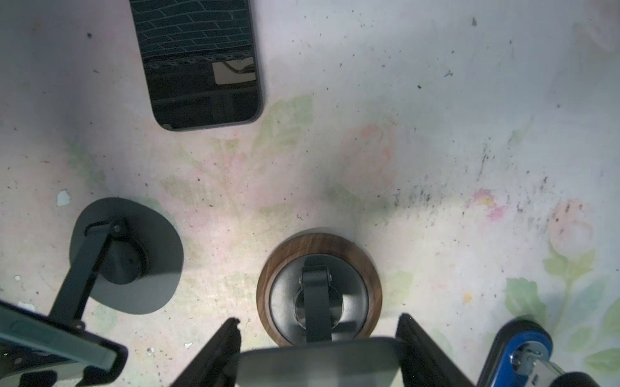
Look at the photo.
Measured in 3D, the distance from the wood-based stand at (268,268) to point (467,126) is 163 mm.
Depth comparison of point (73,333) and point (146,171): the farther is point (146,171).
A string stretched from point (351,298) to point (527,252) would measure 140 mm.
In the depth comparison of the wood-based stand at (268,268) and point (125,328), the closer one is the wood-based stand at (268,268).
Seen from the camera, point (467,126) lies at a depth of 151 mm.
Along the camera's viewing axis, point (351,280) is 143 mm out.
Point (351,298) sits 146 mm from the camera.
